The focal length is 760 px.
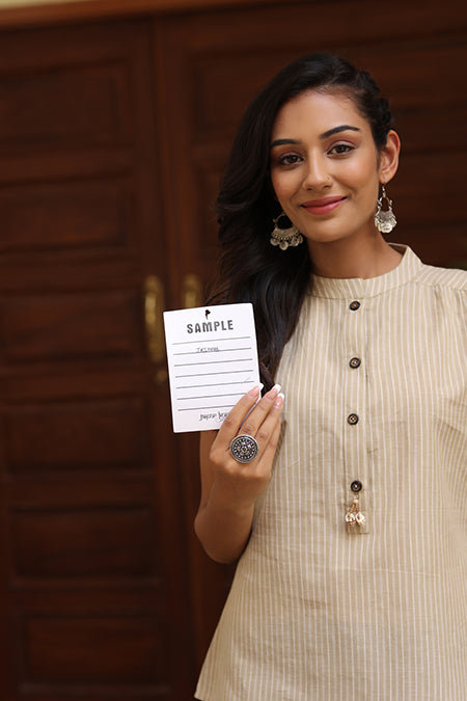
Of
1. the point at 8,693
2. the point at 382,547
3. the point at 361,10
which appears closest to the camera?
the point at 382,547

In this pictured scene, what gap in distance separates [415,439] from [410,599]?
9.6 inches

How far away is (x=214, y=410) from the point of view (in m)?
1.16

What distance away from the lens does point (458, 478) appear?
1226 mm

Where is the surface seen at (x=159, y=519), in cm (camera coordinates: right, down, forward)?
(-25, 57, 255)

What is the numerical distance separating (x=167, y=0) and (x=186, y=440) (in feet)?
4.49

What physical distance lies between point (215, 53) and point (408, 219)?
788 millimetres

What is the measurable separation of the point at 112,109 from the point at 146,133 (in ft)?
0.44

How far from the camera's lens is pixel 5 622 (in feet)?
8.79

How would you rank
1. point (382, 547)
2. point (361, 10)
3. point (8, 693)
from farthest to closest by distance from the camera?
point (8, 693) > point (361, 10) > point (382, 547)

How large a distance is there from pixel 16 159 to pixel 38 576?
4.65 ft

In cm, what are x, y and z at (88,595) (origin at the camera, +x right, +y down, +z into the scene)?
(-50, 84, 261)

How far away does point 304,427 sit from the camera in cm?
123

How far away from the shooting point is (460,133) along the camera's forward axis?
7.52ft

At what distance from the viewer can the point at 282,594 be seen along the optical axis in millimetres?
1242

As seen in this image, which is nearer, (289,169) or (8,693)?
(289,169)

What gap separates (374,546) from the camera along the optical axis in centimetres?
118

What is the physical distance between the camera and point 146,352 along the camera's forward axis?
98.4 inches

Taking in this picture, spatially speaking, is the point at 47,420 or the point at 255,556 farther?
the point at 47,420

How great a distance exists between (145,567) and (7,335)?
91cm

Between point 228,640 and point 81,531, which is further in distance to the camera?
point 81,531

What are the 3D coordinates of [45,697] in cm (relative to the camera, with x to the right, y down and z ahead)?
(-66, 122, 268)

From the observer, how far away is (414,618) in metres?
1.16
